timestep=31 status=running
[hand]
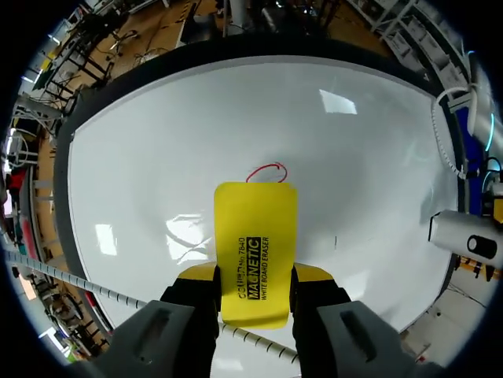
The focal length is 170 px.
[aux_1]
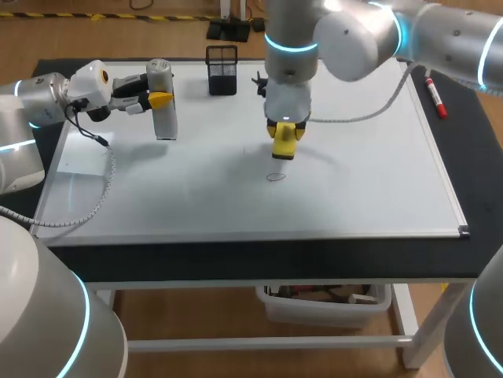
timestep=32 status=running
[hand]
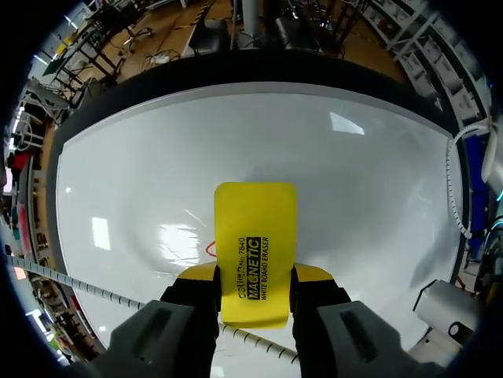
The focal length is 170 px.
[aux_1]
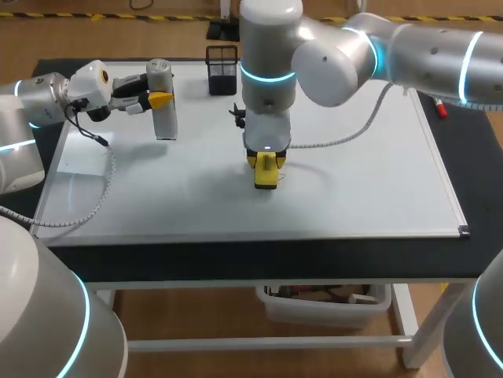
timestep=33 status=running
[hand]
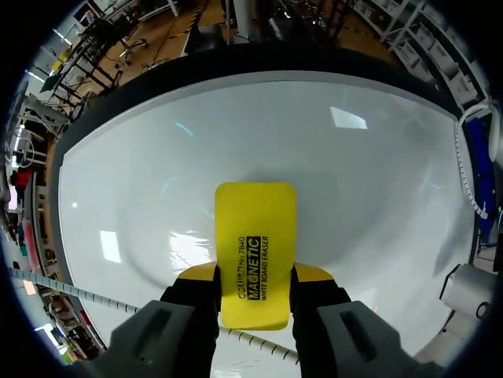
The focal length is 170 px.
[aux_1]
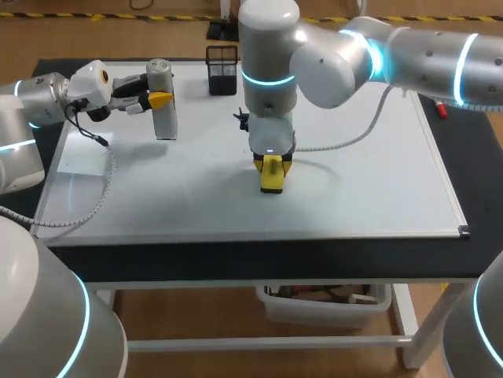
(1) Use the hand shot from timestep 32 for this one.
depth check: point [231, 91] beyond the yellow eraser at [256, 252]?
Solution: yep
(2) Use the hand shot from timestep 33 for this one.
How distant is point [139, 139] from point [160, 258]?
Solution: 122 mm
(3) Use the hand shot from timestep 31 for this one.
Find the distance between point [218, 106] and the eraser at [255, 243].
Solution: 154 mm
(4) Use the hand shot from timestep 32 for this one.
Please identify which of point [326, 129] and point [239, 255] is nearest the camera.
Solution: point [239, 255]
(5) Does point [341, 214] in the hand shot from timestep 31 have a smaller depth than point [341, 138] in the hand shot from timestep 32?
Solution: nope
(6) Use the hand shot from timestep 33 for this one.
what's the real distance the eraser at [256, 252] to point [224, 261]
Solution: 19 mm
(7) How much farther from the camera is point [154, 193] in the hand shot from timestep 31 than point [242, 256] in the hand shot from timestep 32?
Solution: 79 mm
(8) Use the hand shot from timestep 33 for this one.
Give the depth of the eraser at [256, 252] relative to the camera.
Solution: 88 mm
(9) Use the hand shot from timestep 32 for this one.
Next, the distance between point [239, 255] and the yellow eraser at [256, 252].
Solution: 9 mm
